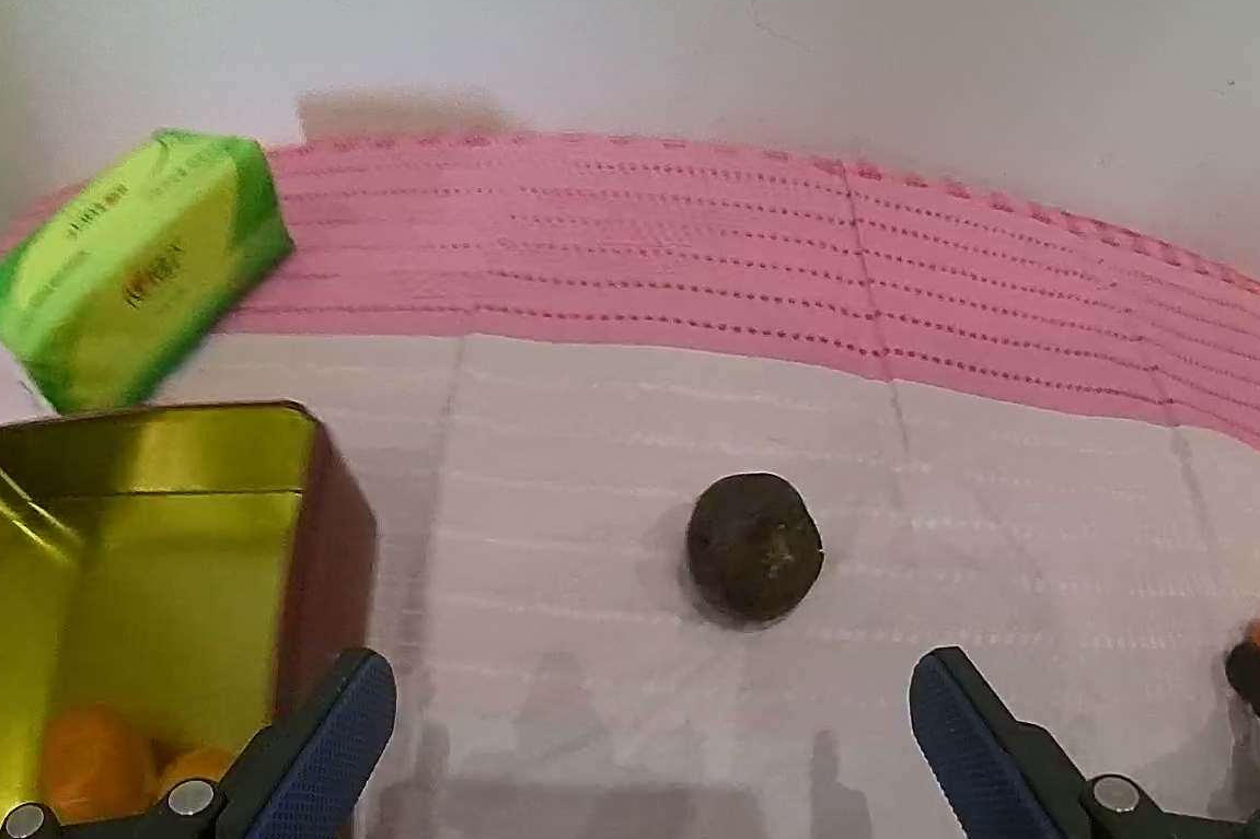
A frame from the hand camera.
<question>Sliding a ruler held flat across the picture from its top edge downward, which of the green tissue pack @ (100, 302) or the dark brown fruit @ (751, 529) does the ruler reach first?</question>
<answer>the green tissue pack</answer>
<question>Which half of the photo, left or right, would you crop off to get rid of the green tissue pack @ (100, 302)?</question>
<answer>left</answer>
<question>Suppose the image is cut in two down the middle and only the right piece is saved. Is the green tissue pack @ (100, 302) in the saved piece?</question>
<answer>no</answer>
